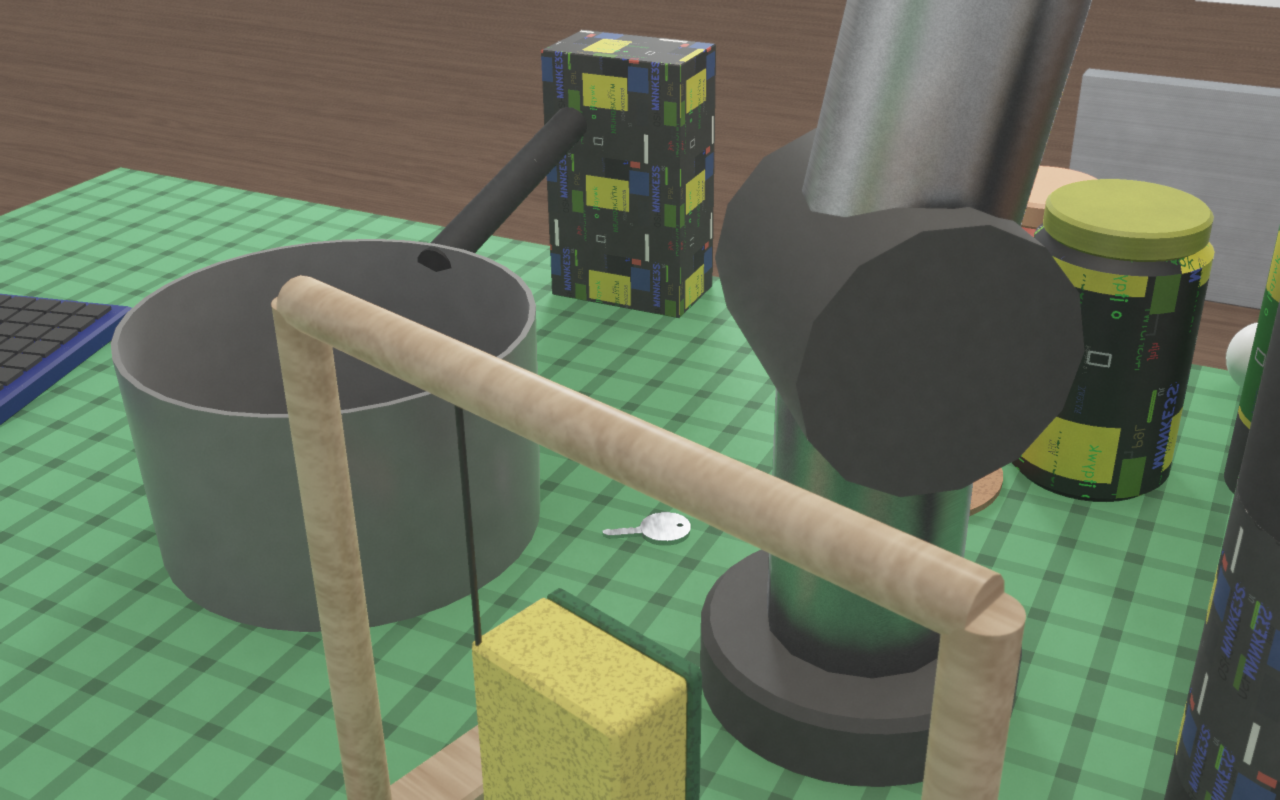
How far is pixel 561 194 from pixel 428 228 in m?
0.192

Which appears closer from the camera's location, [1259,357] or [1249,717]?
[1249,717]

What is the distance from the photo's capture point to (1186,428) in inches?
31.03

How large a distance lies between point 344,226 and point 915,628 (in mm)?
681

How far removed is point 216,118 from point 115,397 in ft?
9.918

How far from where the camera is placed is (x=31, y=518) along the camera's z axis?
28.31 inches

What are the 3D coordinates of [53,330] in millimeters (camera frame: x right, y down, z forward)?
(-377, -45, 881)

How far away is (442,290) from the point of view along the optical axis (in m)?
0.750

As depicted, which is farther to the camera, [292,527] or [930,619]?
[292,527]

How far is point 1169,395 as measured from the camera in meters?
0.691

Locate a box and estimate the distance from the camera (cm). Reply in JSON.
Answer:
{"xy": [633, 170], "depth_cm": 89.0}

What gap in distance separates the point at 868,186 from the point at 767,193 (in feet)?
0.210

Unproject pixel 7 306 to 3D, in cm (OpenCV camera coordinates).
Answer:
(-42.2, -6.2, 91.4)

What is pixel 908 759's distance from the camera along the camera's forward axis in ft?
1.743

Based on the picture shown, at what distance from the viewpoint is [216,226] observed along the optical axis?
42.75 inches

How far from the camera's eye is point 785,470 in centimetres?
53.0

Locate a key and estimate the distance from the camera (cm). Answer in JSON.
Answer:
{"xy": [656, 529], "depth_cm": 69.8}

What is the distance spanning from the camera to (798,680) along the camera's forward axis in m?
0.546
